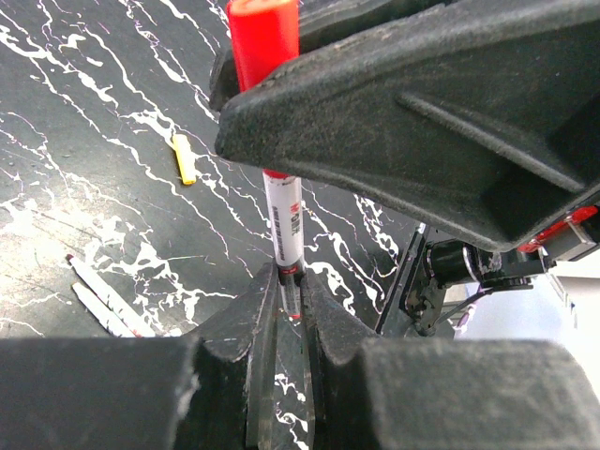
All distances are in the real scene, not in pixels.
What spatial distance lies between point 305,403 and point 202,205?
20.0 centimetres

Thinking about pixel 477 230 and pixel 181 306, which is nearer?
pixel 477 230

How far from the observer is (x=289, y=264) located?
0.409ft

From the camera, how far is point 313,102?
6.8 cm

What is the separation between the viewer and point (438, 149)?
0.084 metres

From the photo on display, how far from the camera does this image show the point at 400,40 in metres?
0.062

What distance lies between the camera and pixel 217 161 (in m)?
0.342

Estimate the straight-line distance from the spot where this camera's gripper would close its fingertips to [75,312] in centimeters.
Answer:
17.4

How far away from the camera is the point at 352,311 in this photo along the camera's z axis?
402 mm

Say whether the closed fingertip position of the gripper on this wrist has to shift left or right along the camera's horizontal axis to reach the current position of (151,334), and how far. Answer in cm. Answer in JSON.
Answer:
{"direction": "left", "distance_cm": 9.9}

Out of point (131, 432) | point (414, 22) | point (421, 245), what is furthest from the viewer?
point (421, 245)

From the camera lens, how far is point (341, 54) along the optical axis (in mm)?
65

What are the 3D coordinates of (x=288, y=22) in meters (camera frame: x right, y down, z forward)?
(-0.001, -0.035, 0.062)

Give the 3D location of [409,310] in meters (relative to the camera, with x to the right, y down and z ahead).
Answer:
(0.144, 0.103, 0.456)

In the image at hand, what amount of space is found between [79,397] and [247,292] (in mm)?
82

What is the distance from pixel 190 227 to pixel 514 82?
0.888 feet

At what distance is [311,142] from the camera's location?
0.247ft

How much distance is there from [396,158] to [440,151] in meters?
0.010

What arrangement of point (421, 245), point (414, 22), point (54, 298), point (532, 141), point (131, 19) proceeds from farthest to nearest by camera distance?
point (421, 245) > point (131, 19) > point (54, 298) > point (532, 141) > point (414, 22)

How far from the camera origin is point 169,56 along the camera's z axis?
1.108ft

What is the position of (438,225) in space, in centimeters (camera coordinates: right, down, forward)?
(3.6, 0.0, 9.2)

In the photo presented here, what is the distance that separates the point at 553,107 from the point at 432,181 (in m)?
0.030

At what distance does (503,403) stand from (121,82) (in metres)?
0.343

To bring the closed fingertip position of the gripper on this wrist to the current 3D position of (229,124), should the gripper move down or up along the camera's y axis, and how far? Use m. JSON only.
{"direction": "up", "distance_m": 0.038}

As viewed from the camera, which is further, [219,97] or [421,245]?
[421,245]

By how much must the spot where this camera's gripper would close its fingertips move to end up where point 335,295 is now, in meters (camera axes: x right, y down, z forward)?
(0.046, 0.054, 0.243)

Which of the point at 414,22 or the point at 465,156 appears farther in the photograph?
the point at 465,156
